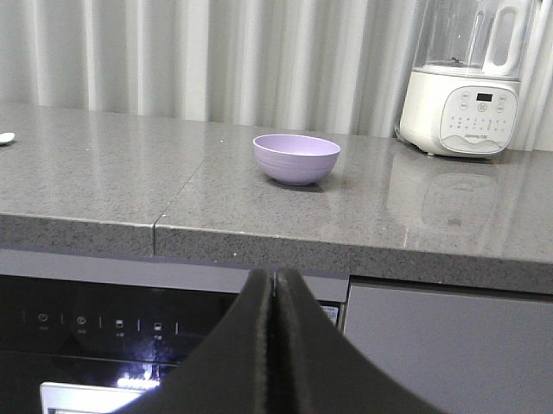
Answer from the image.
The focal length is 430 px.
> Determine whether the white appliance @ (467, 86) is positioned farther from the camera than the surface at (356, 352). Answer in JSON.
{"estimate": true}
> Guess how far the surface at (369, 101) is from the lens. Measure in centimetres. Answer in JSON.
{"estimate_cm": 110.2}
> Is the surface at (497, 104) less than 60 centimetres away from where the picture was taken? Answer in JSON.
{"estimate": false}
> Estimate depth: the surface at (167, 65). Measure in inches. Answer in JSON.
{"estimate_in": 42.5}
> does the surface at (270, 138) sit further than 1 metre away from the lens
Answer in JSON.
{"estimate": false}
